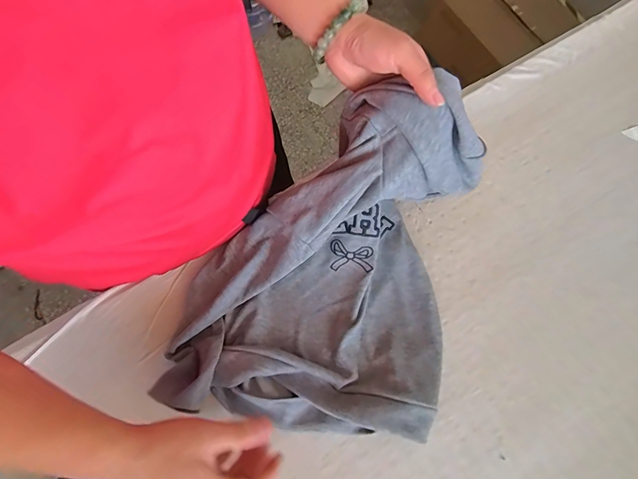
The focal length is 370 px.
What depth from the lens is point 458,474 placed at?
17.99 inches

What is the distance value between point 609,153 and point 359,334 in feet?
1.553

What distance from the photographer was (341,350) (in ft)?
1.531

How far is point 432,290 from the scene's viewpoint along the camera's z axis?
495 millimetres

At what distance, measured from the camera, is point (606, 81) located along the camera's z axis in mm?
605

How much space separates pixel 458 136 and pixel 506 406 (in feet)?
1.134

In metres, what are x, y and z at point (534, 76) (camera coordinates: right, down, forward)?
(0.345, -0.261, 0.599)

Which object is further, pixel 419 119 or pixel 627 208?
pixel 627 208

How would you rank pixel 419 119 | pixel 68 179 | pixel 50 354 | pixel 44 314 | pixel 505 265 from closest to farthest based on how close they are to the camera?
pixel 68 179 → pixel 419 119 → pixel 50 354 → pixel 505 265 → pixel 44 314

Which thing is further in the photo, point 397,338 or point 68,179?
point 397,338

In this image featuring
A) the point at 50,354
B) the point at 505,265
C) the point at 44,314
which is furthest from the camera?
the point at 44,314

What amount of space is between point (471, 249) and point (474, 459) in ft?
0.878

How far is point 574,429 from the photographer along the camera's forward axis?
18.52 inches

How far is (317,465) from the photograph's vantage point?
1.474ft

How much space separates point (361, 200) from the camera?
428 mm

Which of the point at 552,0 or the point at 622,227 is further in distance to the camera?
the point at 552,0

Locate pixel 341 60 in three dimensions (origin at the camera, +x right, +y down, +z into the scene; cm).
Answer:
(2.3, -18.5, 38.6)

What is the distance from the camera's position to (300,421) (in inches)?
17.63

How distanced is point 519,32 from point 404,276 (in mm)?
1264

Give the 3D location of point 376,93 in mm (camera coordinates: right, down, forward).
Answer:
(60, -150, 385)

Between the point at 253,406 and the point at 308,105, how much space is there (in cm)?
133.4

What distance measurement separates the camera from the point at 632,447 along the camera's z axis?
0.479m

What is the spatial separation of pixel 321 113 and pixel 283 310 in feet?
3.984
